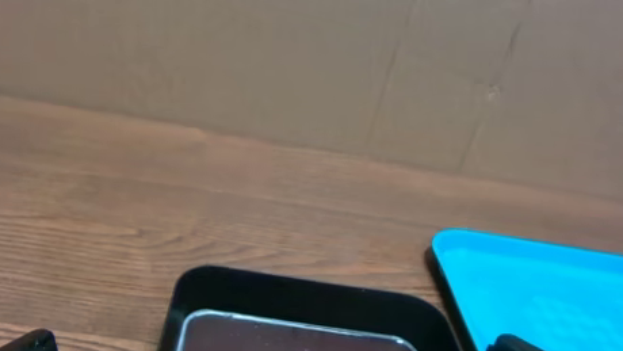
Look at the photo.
Q: What is the depth value of the spot at (430, 124)? No need to be exact. Use a full sentence.
A: From the look of it, the spot at (430, 124) is 63 cm from the camera.
Q: Estimate the distance between the camera and the spot at (616, 163). No need to be exact. Answer in a sentence.
A: The camera's distance to the spot at (616, 163) comes out to 68 cm.
Q: Distance of the spot at (562, 225) from camera < 89 cm? Yes or no?
A: Yes
Q: Which is at a greater distance from the camera, the spot at (390, 15) or the spot at (351, 247)? Use a full sentence.
A: Of the spot at (390, 15) and the spot at (351, 247), the one farther from the camera is the spot at (390, 15).
Q: How far is it from the spot at (356, 136) over to the spot at (616, 163)? No need to be exact. Use a full sentence.
A: Measured point to point, the spot at (356, 136) and the spot at (616, 163) are 39 cm apart.
Q: Along the viewing direction, how far away is the spot at (102, 44)? No need to be exact. Use a full sentence.
A: From the viewpoint of this photo, the spot at (102, 44) is 55 cm away.
Q: Quick check: how far is the spot at (351, 247) from the spot at (430, 124)? No need to be exact. Use a full sentence.
A: The segment joining the spot at (351, 247) and the spot at (430, 124) has a length of 27 cm.
Q: The spot at (356, 136) — depth? No need to be exact. Use a full sentence.
A: From the viewpoint of this photo, the spot at (356, 136) is 63 cm away.
